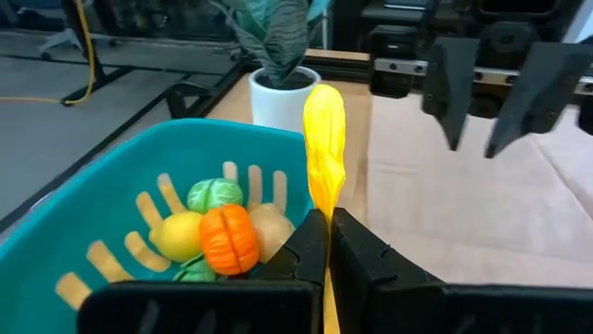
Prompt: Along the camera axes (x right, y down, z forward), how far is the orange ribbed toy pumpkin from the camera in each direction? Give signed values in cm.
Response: (-5.0, 4.3, 20.7)

